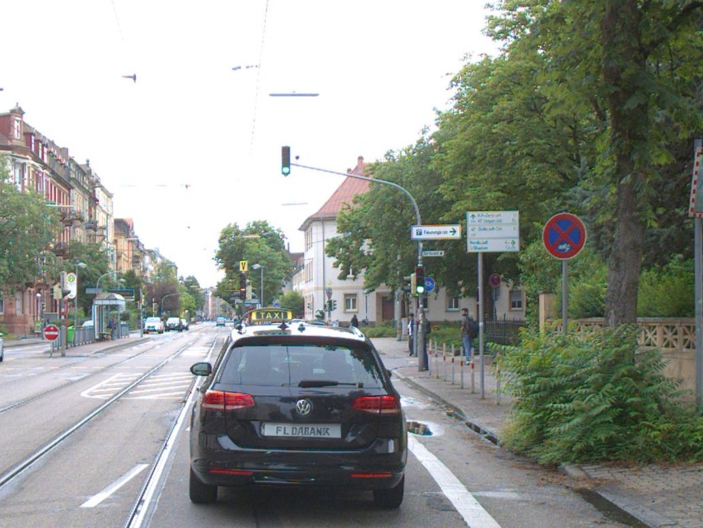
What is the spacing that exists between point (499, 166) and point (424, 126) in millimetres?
12535

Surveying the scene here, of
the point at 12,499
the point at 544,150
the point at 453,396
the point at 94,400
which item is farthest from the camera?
the point at 544,150

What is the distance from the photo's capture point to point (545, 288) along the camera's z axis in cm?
2894

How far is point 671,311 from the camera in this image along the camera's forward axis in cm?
2103

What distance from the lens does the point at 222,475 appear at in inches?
314

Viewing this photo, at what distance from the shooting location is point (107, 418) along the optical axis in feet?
54.1

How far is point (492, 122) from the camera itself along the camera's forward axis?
4179 cm

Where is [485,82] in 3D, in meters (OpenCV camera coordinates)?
(5.01, -6.45, 41.71)

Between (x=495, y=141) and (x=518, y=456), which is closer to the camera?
(x=518, y=456)

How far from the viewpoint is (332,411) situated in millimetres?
8065

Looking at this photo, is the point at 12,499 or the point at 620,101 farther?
the point at 620,101

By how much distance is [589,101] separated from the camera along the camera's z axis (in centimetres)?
1289

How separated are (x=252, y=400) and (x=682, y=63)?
10065mm

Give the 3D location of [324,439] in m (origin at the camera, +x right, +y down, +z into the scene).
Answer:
(-0.20, 1.24, 8.11)

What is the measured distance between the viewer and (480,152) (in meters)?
40.9

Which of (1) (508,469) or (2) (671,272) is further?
(2) (671,272)

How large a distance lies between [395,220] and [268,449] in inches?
1778

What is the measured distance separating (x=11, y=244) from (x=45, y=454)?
6507 centimetres

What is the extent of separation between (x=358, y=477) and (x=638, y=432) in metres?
5.52

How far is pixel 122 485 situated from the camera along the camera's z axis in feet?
32.7

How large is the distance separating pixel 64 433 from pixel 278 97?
2350 cm

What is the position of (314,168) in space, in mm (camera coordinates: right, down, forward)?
(-1129, -2751, 33480)

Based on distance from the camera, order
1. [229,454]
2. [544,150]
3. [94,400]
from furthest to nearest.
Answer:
1. [544,150]
2. [94,400]
3. [229,454]
